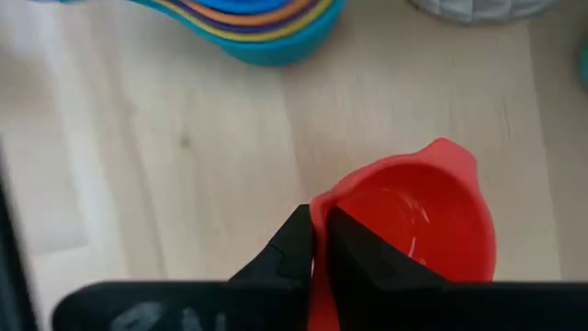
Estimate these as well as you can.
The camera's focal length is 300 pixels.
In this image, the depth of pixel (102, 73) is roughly 18cm.
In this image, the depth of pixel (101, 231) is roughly 18cm.
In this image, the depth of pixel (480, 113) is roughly 17cm.
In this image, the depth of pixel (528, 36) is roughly 16cm.
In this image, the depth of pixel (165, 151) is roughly 18cm.
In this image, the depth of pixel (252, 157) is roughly 18cm.
